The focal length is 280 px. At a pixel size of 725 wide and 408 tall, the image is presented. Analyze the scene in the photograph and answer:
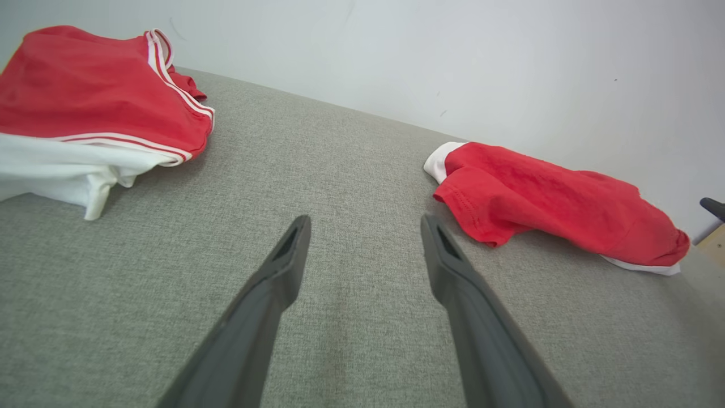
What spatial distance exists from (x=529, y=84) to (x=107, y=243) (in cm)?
76.1

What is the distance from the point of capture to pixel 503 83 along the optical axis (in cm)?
61.3

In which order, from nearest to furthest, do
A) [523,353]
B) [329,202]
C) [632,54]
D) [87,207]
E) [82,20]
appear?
[523,353] < [87,207] < [329,202] < [82,20] < [632,54]

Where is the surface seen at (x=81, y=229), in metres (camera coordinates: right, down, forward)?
(-0.160, 0.020, 0.152)

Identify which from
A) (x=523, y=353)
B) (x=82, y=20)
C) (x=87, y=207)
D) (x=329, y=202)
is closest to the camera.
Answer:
(x=523, y=353)

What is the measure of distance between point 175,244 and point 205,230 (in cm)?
1.8

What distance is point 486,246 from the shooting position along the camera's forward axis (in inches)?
9.36

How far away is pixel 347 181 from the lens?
24.9cm

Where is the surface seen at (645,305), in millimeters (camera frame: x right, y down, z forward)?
(268, 103, 242)

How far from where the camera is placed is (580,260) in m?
0.26

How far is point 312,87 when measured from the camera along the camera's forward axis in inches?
23.10

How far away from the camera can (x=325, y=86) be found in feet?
1.93

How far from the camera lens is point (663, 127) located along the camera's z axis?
70.0 cm

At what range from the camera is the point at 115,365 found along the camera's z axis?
118mm

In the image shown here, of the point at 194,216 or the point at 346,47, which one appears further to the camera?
the point at 346,47

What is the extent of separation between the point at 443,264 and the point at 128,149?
0.611 ft

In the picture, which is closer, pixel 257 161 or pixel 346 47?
pixel 257 161

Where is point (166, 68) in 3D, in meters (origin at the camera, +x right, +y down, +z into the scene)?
(-0.198, -0.130, 0.278)

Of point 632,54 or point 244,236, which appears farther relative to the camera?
point 632,54

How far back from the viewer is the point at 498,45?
1.857 feet

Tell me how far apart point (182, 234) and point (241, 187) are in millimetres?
54

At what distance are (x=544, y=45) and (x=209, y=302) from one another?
74.2 centimetres

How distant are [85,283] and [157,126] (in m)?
0.10
